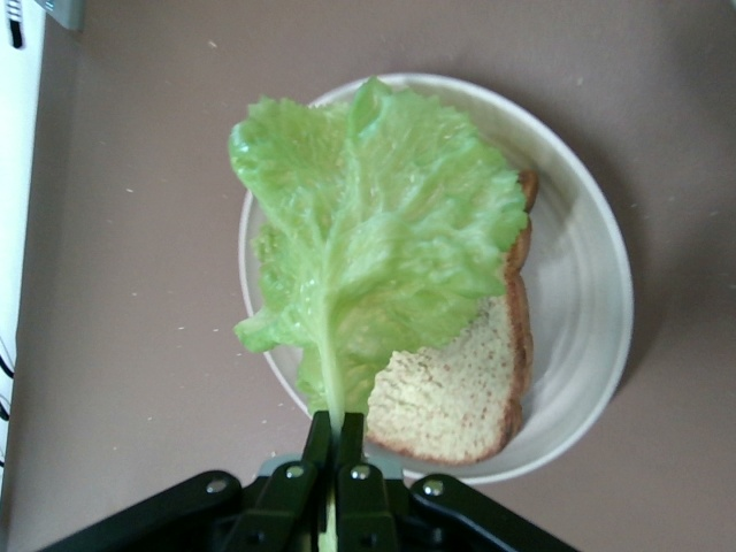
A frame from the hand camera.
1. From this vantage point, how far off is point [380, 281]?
146 millimetres
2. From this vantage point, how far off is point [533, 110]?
188 millimetres
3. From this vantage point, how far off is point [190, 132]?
294 millimetres
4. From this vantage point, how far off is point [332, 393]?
143 millimetres
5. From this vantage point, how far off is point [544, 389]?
209 millimetres
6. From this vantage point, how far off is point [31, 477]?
648 millimetres
